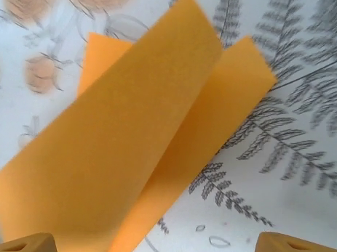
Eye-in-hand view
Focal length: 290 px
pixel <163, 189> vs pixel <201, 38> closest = pixel <201, 38>
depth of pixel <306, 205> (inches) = 4
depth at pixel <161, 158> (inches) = 5
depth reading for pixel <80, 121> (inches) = 4
